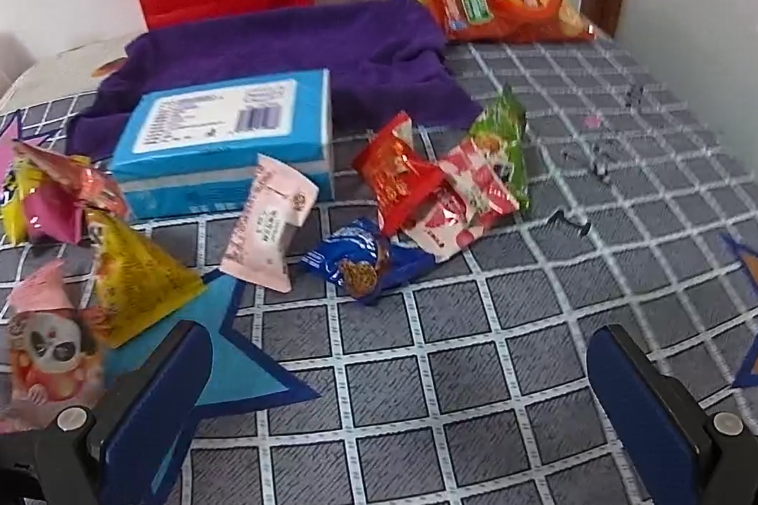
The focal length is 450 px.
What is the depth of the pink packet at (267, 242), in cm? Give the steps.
Physical size ≈ 7.4 cm
Edges: (253, 283), (293, 169)
Size in the image = √((293 - 253)² + (283 - 169)²) = 121 px
Distance = focal length · physical size / size in the image = 450 · 7.4 / 121 = 27.5 cm
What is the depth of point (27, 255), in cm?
26.2
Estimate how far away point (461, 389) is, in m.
0.209
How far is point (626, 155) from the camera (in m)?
0.338
